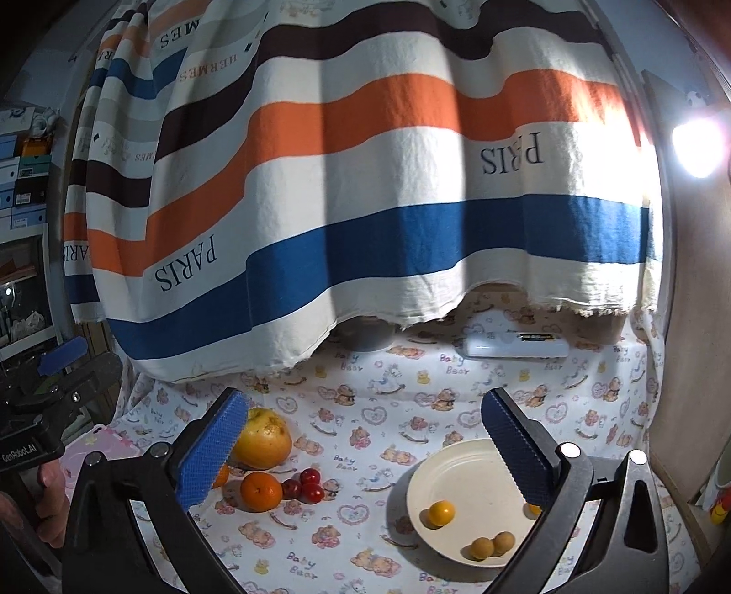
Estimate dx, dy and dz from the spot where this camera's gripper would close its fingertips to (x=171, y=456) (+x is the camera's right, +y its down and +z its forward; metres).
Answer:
(-0.057, 0.006, -0.072)

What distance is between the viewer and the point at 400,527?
9.08 inches

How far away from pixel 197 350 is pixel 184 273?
0.358 ft

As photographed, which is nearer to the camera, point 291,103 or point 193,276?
point 291,103

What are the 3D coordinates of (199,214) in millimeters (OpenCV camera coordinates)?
(-216, -122, 304)

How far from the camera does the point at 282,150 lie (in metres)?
0.22

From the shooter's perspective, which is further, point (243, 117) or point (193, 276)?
point (193, 276)

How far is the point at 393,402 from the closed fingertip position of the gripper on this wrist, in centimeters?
24.3

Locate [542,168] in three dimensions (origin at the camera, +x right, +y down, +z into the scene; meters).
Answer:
(0.174, -0.137, 0.210)

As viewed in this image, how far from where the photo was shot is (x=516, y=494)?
240 mm

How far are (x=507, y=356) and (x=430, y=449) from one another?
0.17m

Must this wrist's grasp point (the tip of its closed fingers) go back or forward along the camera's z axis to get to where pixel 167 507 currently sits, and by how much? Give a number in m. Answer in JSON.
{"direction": "back", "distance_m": 0.090}

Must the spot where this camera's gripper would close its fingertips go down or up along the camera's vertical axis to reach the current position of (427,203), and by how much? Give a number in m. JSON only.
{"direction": "up", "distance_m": 0.131}

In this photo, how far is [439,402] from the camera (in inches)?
13.39

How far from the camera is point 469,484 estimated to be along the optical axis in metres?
0.27

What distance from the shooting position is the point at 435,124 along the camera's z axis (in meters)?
0.22

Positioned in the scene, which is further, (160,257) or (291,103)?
(160,257)

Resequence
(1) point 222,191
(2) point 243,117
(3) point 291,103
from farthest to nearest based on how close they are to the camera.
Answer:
(1) point 222,191, (2) point 243,117, (3) point 291,103

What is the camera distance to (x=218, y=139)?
0.901 ft

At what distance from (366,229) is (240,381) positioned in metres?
0.30

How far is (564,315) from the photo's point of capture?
1.224ft

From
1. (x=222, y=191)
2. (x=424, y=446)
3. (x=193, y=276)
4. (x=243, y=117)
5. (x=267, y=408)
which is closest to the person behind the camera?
(x=243, y=117)

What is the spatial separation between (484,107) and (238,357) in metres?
0.44

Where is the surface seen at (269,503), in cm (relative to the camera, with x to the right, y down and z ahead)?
(-10.6, 21.7, 24.3)

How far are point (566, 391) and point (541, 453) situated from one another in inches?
13.31

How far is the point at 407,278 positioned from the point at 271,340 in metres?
0.14

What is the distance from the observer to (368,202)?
26.2cm
